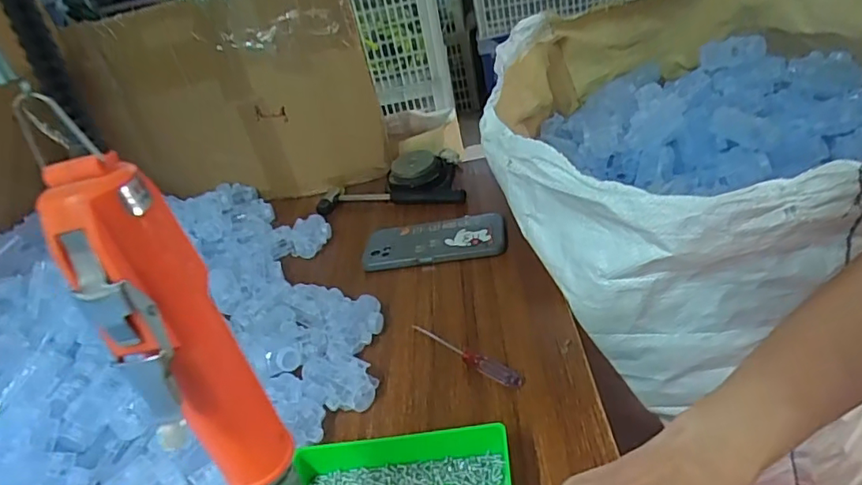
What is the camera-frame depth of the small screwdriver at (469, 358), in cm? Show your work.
Edges: (413, 328), (523, 383)
Actual span across the line of sight ~ 10.7 cm
Span in pixels = sqrt((523 - 413)**2 + (383 - 328)**2) = 123 px
Focal length ~ 540 px
Depth = focal length * actual span / span in pixels = 540 * 10.7 / 123 = 47.0 cm
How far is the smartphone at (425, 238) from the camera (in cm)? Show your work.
Edges: (362, 254), (507, 235)
Actual span across the line of sight ~ 16.8 cm
Span in pixels = sqrt((507 - 362)**2 + (254 - 235)**2) = 146 px
Depth = focal length * actual span / span in pixels = 540 * 16.8 / 146 = 62.1 cm
